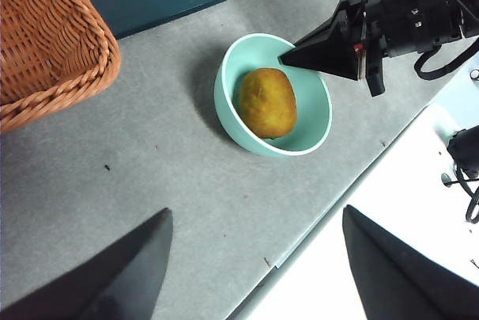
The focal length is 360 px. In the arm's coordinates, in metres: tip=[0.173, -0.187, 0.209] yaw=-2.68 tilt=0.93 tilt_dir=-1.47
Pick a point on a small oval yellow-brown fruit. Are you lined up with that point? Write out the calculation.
Small oval yellow-brown fruit: pixel (267, 105)
Spot straight below the gripper: (156, 276)
Gap right in the image ≈ 0.071 m
Gap up in the image ≈ 0.141 m
Image right, in the arm's axes = (cos(yaw), sin(yaw)) = (cos(-2.68), sin(-2.68)) = (-0.895, -0.445)
Image up, in the arm's axes = (-sin(yaw), cos(yaw)) = (0.445, -0.895)
Move = gap right × image right + gap up × image up = 0.071 × (-0.895, -0.445) + 0.141 × (0.445, -0.895) = (-0.001, -0.158) m
New position = tip + move = (0.173, -0.187) + (-0.001, -0.158) = (0.172, -0.345) m
Distance to move = √((-0.001)² + (-0.158)²) = 0.158 m
Lined up (within 0.02 m)? 0.158 ≥ 0.02, so no
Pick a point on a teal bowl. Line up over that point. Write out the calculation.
Teal bowl: pixel (255, 51)
Spot straight below the gripper: (156, 276)
Gap right in the image ≈ 0.061 m
Gap up in the image ≈ 0.203 m
Image right, in the arm's axes = (cos(yaw), sin(yaw)) = (cos(-2.68), sin(-2.68)) = (-0.895, -0.445)
Image up, in the arm's axes = (-sin(yaw), cos(yaw)) = (0.445, -0.895)
Move = gap right × image right + gap up × image up = 0.061 × (-0.895, -0.445) + 0.203 × (0.445, -0.895) = (0.036, -0.209) m
New position = tip + move = (0.173, -0.187) + (0.036, -0.209) = (0.209, -0.396) m
Distance to move = √(0.036² + (-0.209)²) = 0.212 m
Lined up to begin with (within 0.02 m)? 0.212 ≥ 0.02, so no
